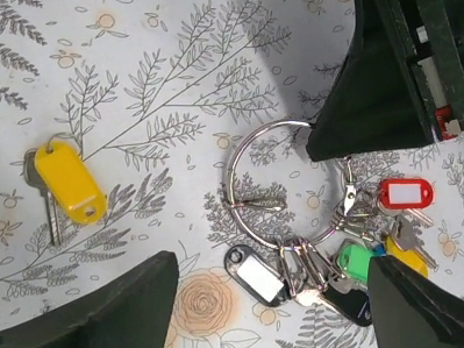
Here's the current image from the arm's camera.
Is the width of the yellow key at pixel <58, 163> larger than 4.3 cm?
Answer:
nope
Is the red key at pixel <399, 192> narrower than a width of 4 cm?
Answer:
yep
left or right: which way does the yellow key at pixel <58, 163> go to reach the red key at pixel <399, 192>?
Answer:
right
